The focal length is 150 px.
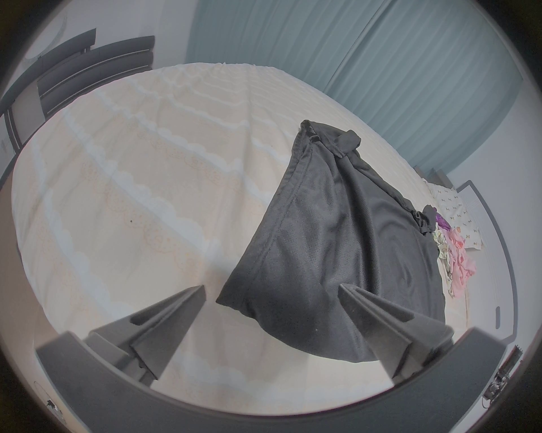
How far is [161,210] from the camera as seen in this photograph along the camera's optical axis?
0.330 ft

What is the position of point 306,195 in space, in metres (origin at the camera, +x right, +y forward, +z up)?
(0.042, 0.164, 0.024)

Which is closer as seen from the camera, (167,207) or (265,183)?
(167,207)

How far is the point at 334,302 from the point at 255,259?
0.268 ft

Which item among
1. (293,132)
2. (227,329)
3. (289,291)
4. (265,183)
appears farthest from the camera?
(293,132)

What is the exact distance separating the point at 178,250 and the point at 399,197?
18.28 inches

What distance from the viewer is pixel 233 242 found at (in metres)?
0.112

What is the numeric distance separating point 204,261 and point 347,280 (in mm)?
133

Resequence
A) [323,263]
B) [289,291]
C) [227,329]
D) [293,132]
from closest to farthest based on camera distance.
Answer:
[227,329] < [289,291] < [323,263] < [293,132]

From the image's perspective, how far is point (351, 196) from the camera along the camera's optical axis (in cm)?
20.4

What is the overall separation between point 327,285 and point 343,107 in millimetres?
1158

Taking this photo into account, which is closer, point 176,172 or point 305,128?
point 176,172

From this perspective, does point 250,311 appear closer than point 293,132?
Yes

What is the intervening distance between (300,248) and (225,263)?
0.064 m

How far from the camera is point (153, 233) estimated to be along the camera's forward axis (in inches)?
3.56

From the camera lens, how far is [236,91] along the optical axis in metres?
0.277

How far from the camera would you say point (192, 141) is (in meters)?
0.148

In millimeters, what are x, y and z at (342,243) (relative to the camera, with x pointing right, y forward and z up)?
(79, 151, -30)

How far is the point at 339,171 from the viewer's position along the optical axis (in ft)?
0.763

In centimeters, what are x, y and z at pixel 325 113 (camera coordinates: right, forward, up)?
(19.8, 44.5, 37.3)

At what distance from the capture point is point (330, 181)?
19.8cm

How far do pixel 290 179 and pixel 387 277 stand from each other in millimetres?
186

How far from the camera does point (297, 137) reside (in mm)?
231
